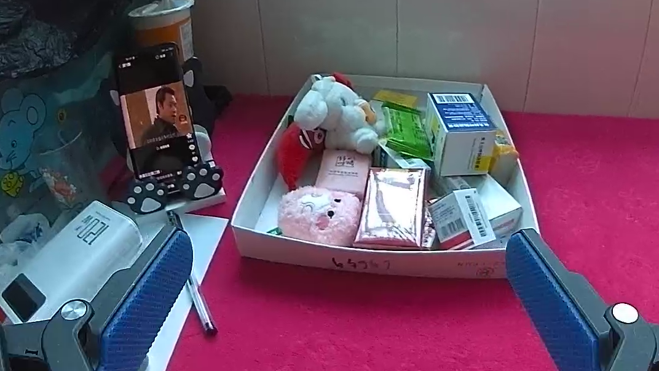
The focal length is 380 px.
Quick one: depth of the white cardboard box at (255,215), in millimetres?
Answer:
342 mm from the camera.
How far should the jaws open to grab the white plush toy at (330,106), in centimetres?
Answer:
Looks like 6.0 cm.
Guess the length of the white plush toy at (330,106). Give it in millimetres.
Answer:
It comes to about 87 mm.
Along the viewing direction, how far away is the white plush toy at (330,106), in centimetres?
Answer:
I'd estimate 38.3 cm.
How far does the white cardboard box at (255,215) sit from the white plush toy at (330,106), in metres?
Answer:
0.131 m
